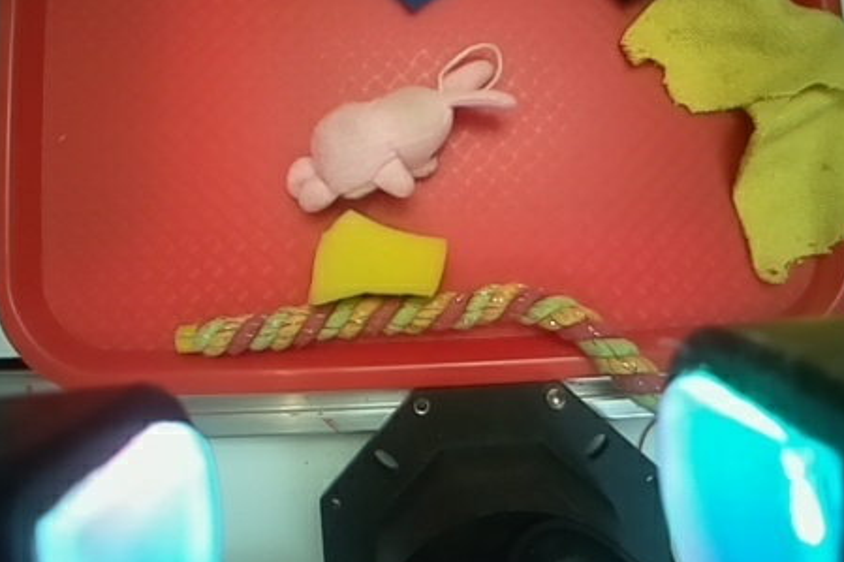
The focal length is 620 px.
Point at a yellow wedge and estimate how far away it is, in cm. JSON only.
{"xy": [375, 260], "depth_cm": 26.4}
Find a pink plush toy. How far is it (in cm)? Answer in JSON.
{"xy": [382, 141], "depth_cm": 26.0}
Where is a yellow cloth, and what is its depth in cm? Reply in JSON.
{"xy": [794, 102], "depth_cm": 27.9}
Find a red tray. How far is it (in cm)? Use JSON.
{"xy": [117, 119], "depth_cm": 29.1}
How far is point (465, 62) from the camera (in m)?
0.297
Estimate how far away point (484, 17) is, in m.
0.299
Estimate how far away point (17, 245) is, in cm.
27.7
